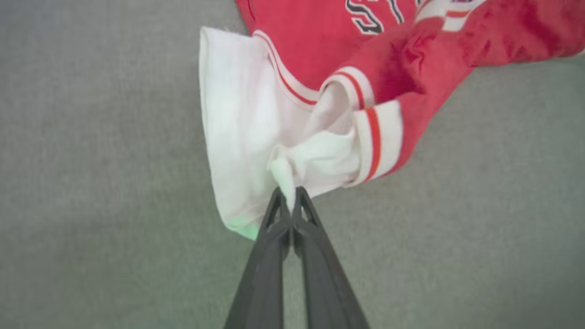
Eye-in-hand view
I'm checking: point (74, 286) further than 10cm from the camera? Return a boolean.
True
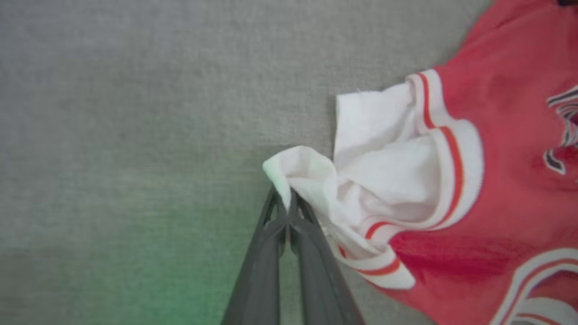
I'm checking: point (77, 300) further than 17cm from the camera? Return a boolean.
False
